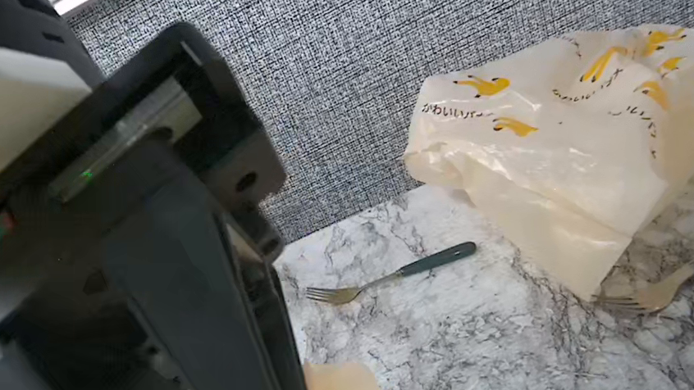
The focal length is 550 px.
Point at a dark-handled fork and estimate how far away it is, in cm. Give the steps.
Location: (335, 297)
Opposite edges: (312, 299), (474, 252)
Span in the image = √((474 - 312)² + (299 - 252)²) = 169 px
Real span ≈ 19.4 cm
Depth = focal length · real span / span in the image = 550 · 19.4 / 169 = 63.1 cm
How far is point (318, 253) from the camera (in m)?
0.744
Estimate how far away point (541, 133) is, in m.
0.500
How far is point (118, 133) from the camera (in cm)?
9.9
